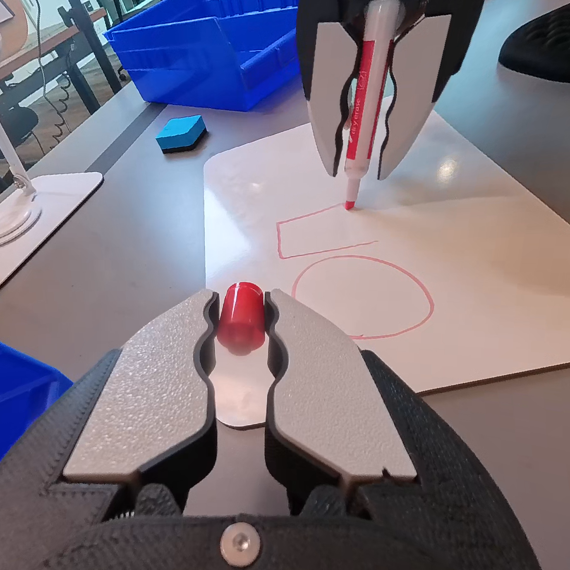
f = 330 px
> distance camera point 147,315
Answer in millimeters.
243 mm
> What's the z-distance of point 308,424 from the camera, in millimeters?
72 mm
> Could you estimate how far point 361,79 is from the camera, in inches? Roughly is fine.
9 in
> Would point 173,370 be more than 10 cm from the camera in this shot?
Nope
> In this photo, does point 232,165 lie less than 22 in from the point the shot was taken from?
Yep
